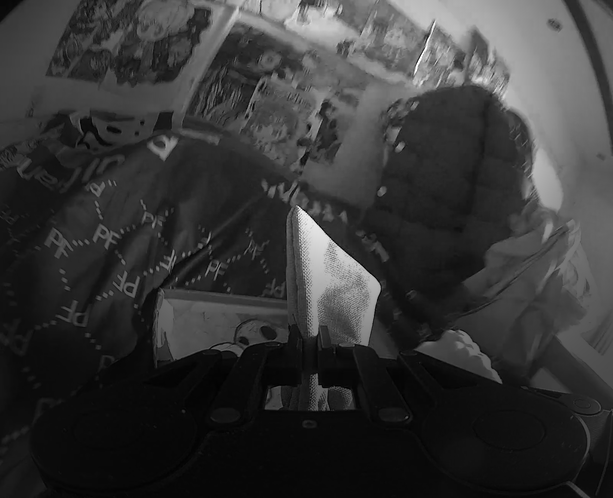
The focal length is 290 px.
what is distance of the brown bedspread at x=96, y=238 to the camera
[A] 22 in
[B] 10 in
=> B
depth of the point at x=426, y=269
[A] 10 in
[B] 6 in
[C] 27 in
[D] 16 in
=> C
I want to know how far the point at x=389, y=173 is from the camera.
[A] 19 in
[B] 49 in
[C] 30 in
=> C
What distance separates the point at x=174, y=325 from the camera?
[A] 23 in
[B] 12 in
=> B
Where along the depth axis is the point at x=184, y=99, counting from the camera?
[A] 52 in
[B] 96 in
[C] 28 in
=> C
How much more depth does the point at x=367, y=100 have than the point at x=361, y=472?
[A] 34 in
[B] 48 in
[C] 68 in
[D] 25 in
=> A
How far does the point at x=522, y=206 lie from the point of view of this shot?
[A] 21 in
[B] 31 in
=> A
